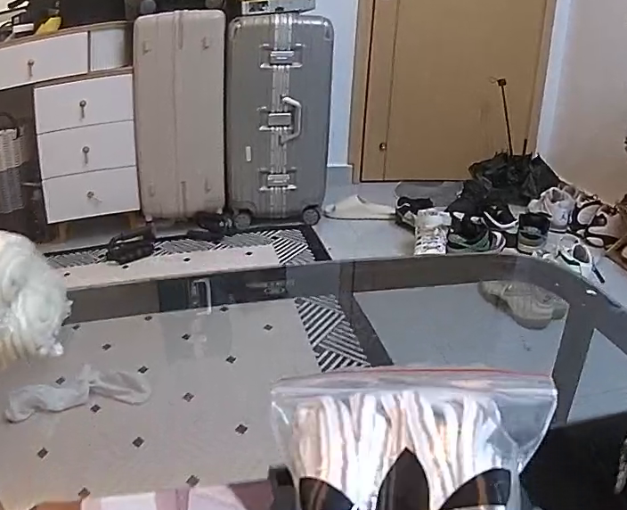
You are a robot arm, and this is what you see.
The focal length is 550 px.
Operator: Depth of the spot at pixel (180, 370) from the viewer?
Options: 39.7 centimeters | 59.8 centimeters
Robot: 39.7 centimeters
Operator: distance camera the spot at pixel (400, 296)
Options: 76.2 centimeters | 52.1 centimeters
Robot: 52.1 centimeters
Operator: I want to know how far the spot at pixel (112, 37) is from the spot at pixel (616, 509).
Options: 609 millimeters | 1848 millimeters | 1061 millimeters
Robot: 1848 millimeters
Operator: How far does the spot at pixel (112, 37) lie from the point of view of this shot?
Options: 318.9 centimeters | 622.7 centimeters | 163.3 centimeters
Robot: 163.3 centimeters
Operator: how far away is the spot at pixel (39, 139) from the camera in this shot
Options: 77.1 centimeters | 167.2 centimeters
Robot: 167.2 centimeters
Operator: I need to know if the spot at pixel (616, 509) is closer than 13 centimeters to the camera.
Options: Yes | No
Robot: No
